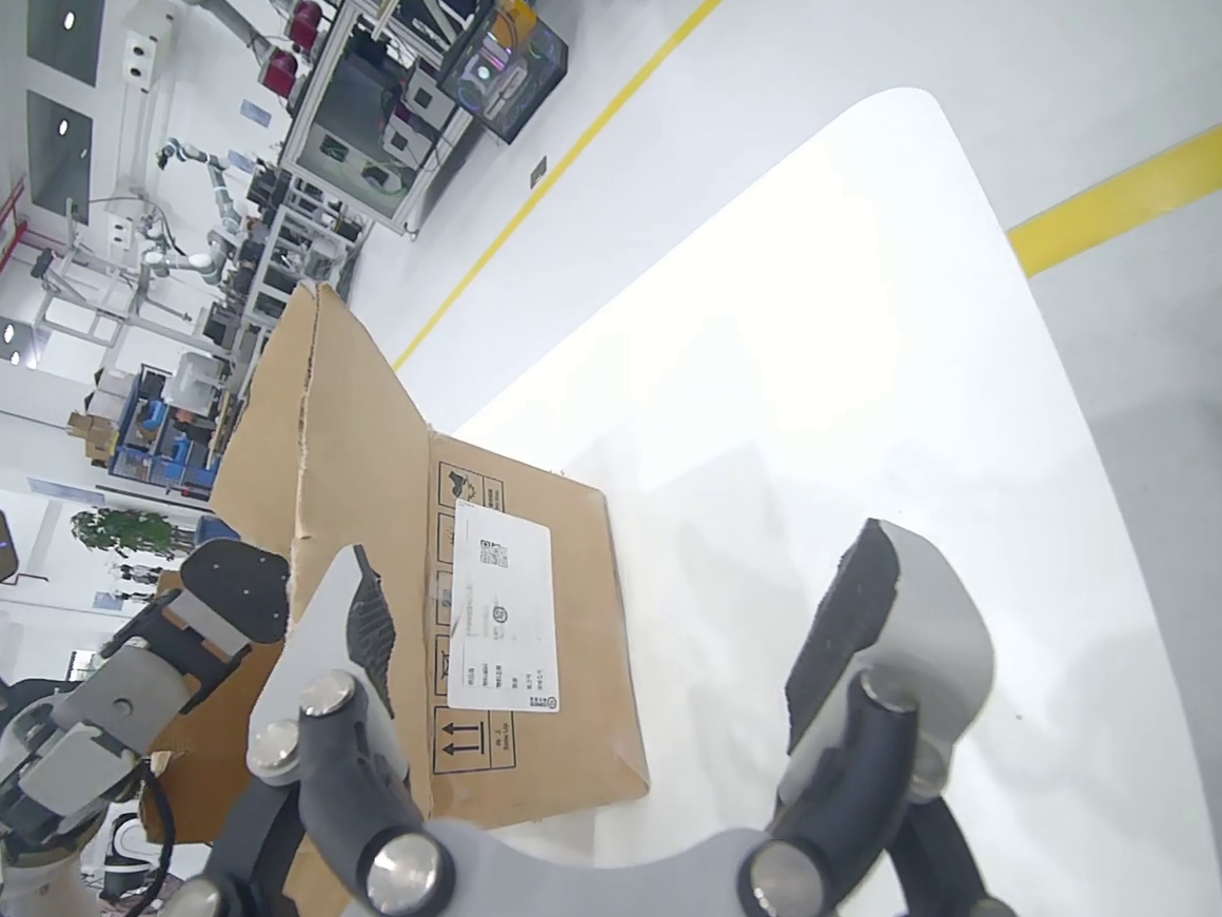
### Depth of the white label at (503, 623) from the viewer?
31.6 centimetres

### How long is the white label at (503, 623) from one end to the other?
12.9 centimetres

